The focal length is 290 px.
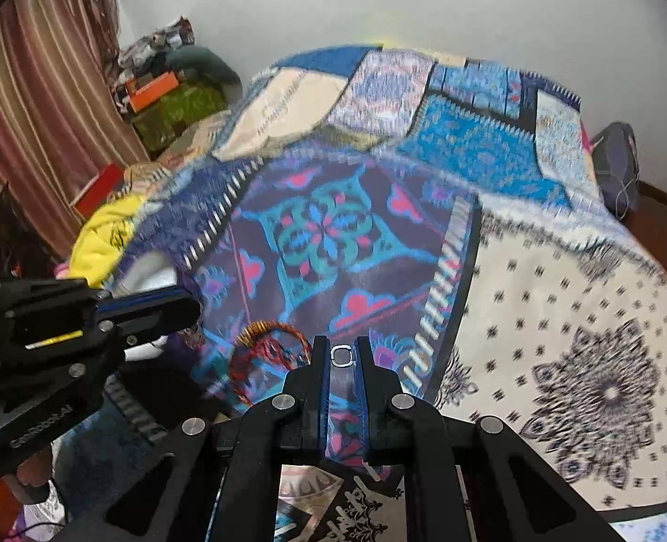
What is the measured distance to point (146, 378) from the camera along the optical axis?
16.8cm

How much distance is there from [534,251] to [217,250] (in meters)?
0.248

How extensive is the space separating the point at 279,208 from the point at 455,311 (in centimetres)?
15.5

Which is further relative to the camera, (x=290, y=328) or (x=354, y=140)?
(x=354, y=140)

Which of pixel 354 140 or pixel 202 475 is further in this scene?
pixel 354 140

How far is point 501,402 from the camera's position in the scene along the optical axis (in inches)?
5.13

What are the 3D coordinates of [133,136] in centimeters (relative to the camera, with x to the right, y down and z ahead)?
(-126.7, -85.8, 134.5)

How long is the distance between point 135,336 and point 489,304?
19.0cm

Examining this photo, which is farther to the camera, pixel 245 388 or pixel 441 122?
pixel 441 122

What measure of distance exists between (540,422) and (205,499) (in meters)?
0.155

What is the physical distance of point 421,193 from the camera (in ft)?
0.714

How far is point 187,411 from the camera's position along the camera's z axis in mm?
154

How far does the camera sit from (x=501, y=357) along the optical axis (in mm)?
144

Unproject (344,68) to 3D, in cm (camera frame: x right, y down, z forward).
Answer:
(2.3, -46.0, 53.5)

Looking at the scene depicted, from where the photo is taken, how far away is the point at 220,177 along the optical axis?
10.78 inches

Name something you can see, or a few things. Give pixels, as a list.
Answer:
- bracelet (271, 345)
- dark bag (618, 163)
- small silver ring (342, 355)

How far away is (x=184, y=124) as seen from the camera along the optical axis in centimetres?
108.6

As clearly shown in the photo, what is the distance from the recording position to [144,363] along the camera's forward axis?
0.146m
